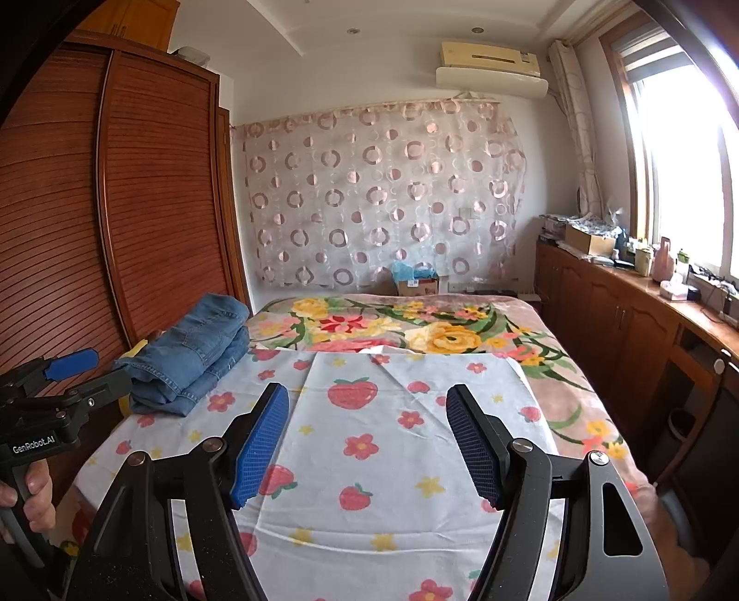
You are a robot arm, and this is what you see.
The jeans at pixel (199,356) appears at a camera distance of 14.7 inches.
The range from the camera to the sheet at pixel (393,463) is 11.0 inches.
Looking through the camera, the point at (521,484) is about 2.8 inches away.
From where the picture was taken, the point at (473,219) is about 72.9 inches away.
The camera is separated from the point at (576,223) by 54.6 inches.
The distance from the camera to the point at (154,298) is 32.2 inches.
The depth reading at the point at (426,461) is 11.0 inches.
